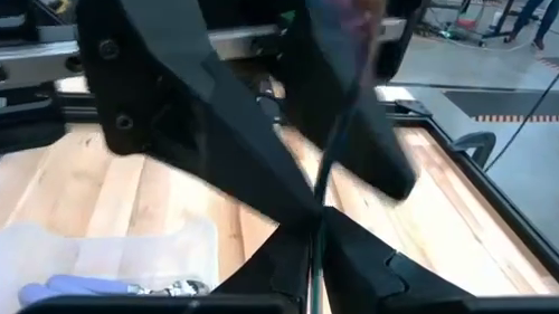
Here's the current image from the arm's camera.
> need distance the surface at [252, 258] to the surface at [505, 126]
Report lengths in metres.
About 3.09 m
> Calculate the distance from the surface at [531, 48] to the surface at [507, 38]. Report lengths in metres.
About 0.32 m
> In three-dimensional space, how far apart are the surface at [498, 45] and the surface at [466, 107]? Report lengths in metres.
About 2.15 m
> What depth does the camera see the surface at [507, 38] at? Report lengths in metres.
About 4.47 m
